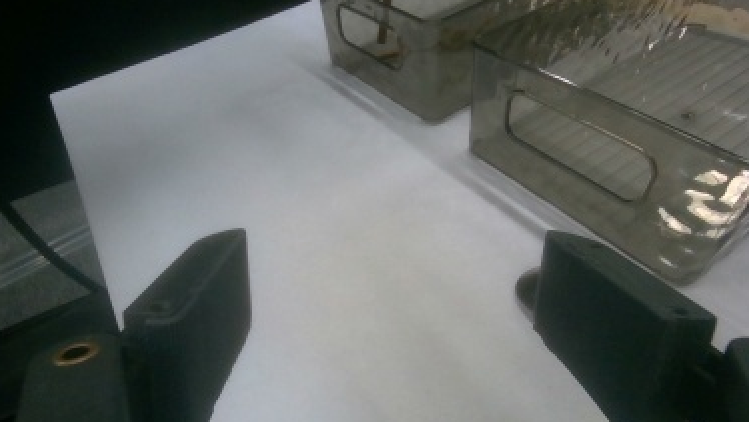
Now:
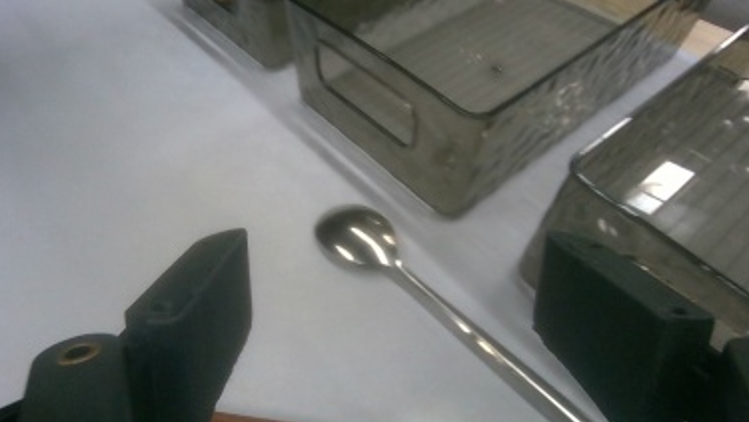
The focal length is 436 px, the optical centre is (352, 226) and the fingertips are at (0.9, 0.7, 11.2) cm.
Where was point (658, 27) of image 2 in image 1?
out of view
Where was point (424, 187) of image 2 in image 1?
[642, 247]
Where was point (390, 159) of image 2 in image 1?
[591, 215]
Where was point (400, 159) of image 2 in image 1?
[607, 215]
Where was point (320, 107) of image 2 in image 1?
[496, 159]
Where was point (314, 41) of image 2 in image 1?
[508, 91]
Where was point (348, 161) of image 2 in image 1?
[536, 217]
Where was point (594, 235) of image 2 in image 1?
out of view
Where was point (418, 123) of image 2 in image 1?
[656, 175]
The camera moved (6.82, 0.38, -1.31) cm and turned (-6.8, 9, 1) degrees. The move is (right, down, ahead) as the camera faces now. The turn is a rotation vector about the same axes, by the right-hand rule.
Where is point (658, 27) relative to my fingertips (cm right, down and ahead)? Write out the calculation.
Match in image 1: out of view, so can't triangulate
Depth ≈ 25.6 cm
Right of the camera ≈ 18.1 cm
Down from the camera ≈ -11.8 cm
From the fingertips = (right, down, depth) − fingertips = (18.1, -11.8, 25.6) − (0.9, 0.7, 11.2) = (17.2, -12.5, 14.4) cm
Between the fingers? no
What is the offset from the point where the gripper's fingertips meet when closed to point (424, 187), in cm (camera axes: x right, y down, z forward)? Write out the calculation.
Match in image 1: (642, 247)
Lens distortion: small
Corrected for the turn = (642, 247) rotated by (6.8, -9, -1) degrees = (552, 191)
Disparity in x = 552 − 424 = 128 px
Pixels from centre = 552 − 352 = 200 px
Depth = (focal length × move right − pixels from centre × move ahead) / disparity = (436 × 6.82 − 200 × (-1.31)) / 128 = (2973.52 − (-262)) / 128 = 3235.52 / 128 = 25.3 cm
Right of the camera = (x − centre x) × depth / focal length = (424 − 352) × 25.3 / 436 = 4.2 cm
Down from the camera = (y − centre y) × depth / focal length = (187 − 226) × 25.3 / 436 = -2.3 cm
From the fingertips = (right, down, depth) − fingertips = (4.2, -2.3, 25.3) − (0.9, 0.7, 11.2) = (3.3, -3.0, 14.1) cm
Between the fingers? no
